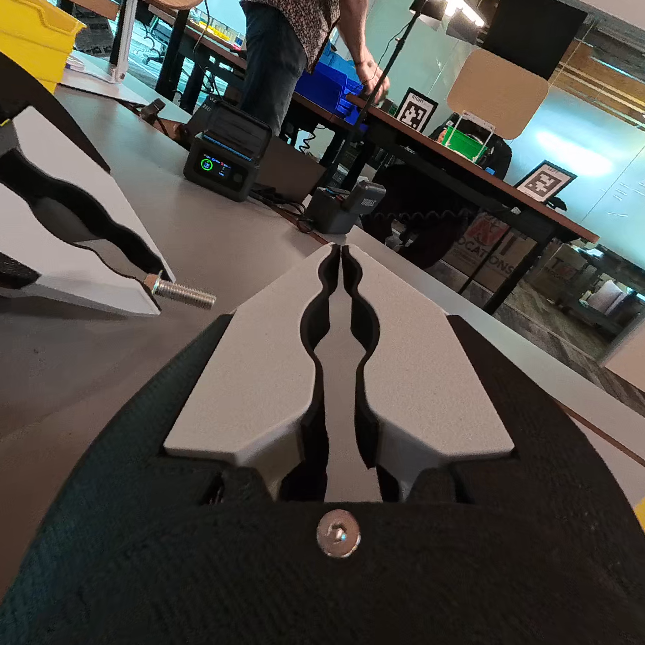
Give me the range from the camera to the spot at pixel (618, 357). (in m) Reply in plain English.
In camera coordinates, the spot at pixel (618, 357) has a depth of 3.39 m.
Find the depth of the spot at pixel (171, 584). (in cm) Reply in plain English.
The spot at pixel (171, 584) has a depth from the camera of 5 cm.
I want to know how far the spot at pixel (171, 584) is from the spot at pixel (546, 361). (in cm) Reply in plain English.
The vector from the spot at pixel (171, 584) to the spot at pixel (546, 361) has a length of 58 cm.
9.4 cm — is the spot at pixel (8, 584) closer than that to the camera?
Nope
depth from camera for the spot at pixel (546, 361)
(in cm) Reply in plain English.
The range from the camera to the spot at pixel (546, 361) is 52 cm.
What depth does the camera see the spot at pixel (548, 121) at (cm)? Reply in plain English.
The spot at pixel (548, 121) is at a depth of 299 cm.
